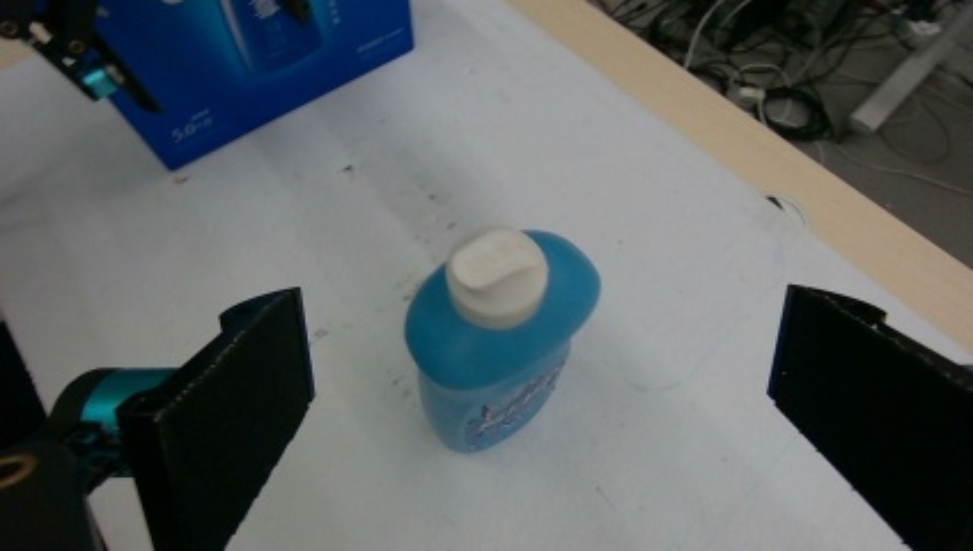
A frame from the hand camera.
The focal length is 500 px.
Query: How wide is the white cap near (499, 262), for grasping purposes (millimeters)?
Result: 31 mm.
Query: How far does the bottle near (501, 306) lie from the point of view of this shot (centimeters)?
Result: 15 cm.
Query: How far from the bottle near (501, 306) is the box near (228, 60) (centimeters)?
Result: 34 cm.
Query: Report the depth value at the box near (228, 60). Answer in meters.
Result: 0.37 m.
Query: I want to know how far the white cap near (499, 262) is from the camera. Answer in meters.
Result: 0.15 m.
